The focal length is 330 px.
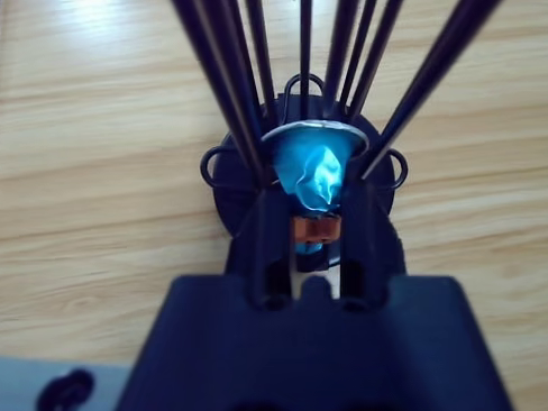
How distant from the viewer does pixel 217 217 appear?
8.20 inches

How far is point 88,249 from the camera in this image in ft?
0.690

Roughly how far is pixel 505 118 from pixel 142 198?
0.786 feet

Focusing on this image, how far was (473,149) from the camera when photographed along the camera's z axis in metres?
0.203

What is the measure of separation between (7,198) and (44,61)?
9.4 centimetres

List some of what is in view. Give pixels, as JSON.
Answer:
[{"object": "blue capsule", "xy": [313, 173]}]

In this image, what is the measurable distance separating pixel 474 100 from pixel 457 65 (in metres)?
0.027

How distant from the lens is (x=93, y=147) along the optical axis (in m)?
0.223

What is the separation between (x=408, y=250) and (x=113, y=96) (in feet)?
0.694

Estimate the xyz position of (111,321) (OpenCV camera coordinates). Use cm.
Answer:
(-9.1, 6.6, 20.1)

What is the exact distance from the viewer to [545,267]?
185 mm

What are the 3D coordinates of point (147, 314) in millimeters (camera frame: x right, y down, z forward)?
(-71, 62, 200)

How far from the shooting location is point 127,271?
20.6 centimetres

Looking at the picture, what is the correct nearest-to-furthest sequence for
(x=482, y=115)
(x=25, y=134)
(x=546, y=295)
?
(x=546, y=295)
(x=482, y=115)
(x=25, y=134)

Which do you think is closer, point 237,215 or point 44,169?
point 237,215

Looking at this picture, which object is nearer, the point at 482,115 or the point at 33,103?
the point at 482,115

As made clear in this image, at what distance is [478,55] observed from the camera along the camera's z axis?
0.214m

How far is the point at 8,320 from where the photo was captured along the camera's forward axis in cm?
20.6
